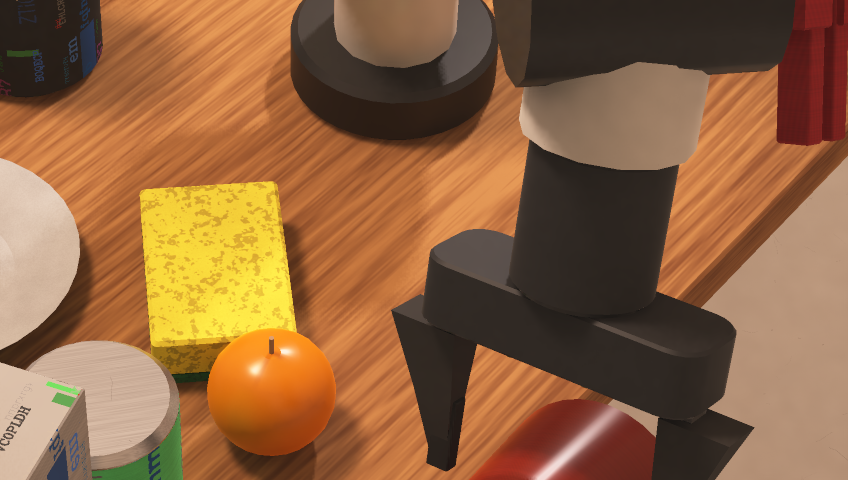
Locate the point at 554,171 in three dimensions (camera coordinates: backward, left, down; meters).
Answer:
(-0.923, -0.049, -0.025)

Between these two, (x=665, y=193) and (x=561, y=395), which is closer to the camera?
(x=665, y=193)

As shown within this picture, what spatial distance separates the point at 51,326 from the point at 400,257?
18.5 cm

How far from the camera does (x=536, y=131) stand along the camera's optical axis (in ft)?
3.02

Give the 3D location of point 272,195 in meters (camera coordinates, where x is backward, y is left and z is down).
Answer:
(-1.282, 0.078, -0.023)

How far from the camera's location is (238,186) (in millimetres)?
1286

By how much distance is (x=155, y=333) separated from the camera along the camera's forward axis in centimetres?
121.2

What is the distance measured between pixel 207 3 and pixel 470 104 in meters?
0.18

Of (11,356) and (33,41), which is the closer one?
(11,356)

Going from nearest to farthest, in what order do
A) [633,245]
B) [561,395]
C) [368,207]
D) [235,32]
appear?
[633,245] < [561,395] < [368,207] < [235,32]

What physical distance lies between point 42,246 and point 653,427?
106.5 cm

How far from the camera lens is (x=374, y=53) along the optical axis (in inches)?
52.90

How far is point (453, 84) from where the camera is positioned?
4.405ft

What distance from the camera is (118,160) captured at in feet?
4.39

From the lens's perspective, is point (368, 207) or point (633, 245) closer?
point (633, 245)

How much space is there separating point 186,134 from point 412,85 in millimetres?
127

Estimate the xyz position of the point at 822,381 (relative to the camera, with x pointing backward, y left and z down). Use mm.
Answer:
(-2295, -369, 131)

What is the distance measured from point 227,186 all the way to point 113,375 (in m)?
0.22

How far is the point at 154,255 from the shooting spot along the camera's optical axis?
1.25 meters

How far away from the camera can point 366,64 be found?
53.13 inches

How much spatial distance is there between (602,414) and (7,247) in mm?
395

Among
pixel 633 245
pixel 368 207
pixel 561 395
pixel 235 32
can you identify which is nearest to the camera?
pixel 633 245

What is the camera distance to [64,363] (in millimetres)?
1091
